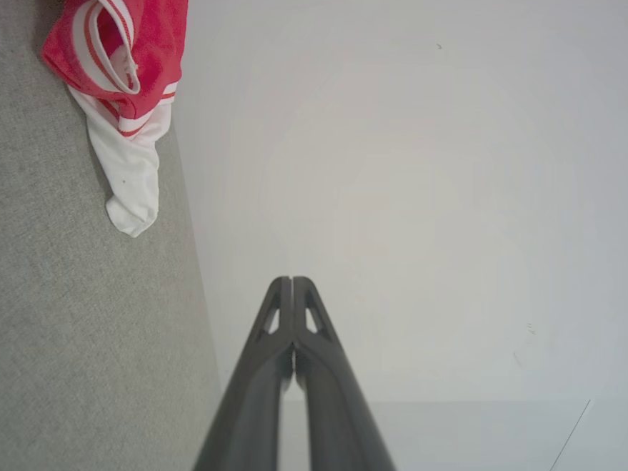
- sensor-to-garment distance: 158 millimeters
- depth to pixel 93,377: 194 millimeters
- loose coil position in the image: can't see any loose coil
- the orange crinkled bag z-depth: not found
